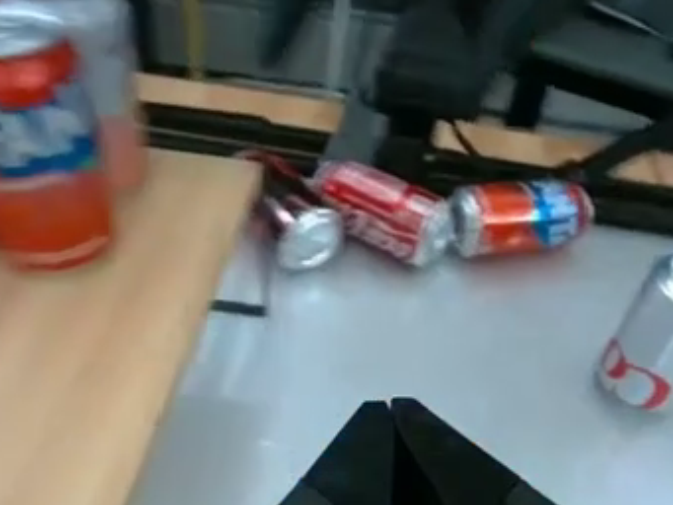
### For someone standing behind the camera and facing the same way, is the red canned beverage at pixel x=8, y=87 to their right or left of the red can at pixel x=393, y=212?
left

### Which of the red canned beverage at pixel x=8, y=87 or the red can at pixel x=393, y=212 would a right-to-left scan of the image pass over second?
the red canned beverage

